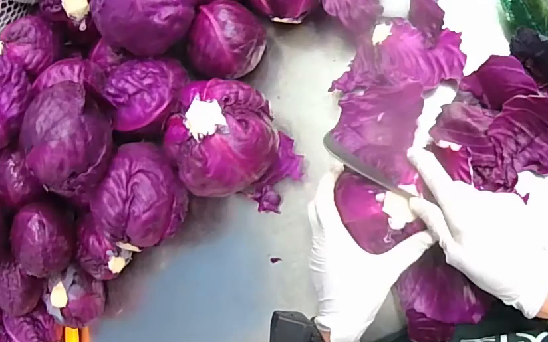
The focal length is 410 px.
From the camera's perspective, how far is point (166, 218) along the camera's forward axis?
1.435 ft

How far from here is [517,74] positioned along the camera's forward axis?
336 mm

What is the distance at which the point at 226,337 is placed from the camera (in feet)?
1.517

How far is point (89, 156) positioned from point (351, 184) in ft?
0.821

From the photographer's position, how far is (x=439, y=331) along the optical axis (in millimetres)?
343

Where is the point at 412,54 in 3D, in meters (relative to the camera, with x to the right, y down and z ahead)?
(0.153, -0.135, 0.434)

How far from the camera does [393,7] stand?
44.3cm

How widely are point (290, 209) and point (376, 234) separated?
0.146 metres

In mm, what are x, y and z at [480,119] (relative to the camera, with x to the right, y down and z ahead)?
(211, -56, 381)

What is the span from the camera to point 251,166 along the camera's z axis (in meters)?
0.407

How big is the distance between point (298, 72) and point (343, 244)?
239 mm

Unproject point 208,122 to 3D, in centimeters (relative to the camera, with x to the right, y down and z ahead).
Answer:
(-6.3, -4.5, 38.1)

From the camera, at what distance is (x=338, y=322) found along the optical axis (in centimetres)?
33.1

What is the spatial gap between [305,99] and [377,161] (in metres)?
0.171

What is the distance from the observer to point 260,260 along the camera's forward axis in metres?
0.465

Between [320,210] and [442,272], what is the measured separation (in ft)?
0.436

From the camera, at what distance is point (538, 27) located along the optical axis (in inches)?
13.40
